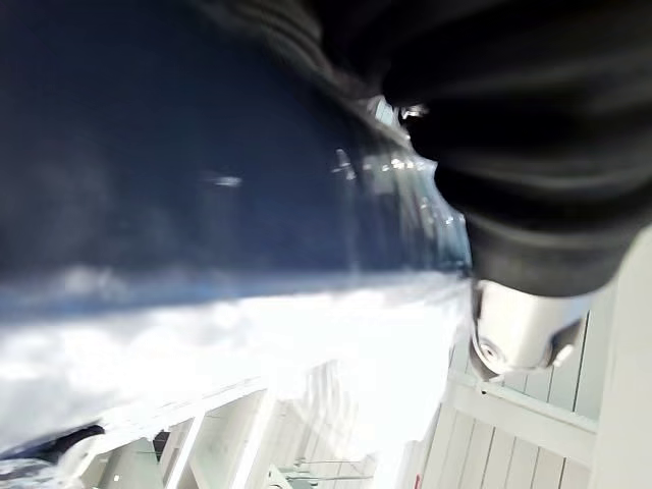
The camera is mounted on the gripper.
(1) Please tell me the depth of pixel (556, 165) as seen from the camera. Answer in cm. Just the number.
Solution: 4.3
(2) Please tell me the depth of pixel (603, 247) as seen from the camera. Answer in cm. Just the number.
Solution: 5.0
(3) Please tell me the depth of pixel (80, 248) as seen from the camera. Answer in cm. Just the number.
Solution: 4.0
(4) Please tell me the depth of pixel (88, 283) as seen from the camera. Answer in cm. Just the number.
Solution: 4.1
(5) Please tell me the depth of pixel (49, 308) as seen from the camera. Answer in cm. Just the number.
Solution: 3.9
